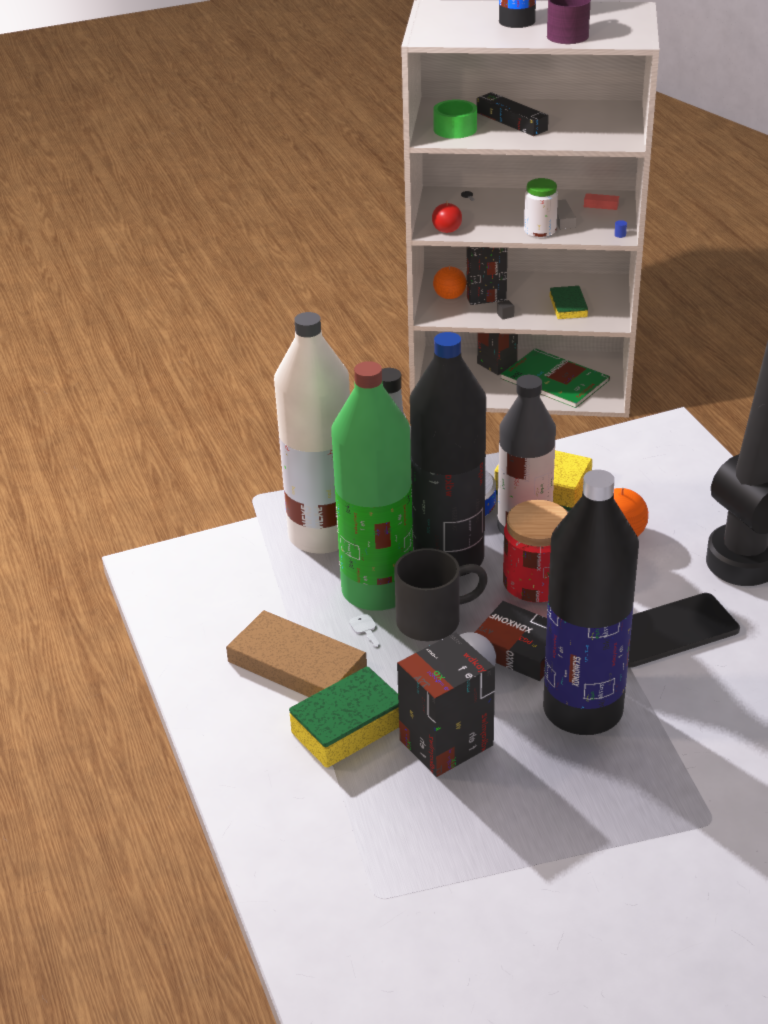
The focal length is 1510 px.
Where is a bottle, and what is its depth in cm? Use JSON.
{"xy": [449, 456], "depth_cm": 173.0}
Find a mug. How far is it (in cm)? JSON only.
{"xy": [431, 604], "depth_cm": 171.8}
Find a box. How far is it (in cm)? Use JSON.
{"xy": [293, 654], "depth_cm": 170.5}
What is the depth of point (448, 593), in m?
1.719
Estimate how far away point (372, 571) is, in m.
1.760
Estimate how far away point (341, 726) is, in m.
1.597
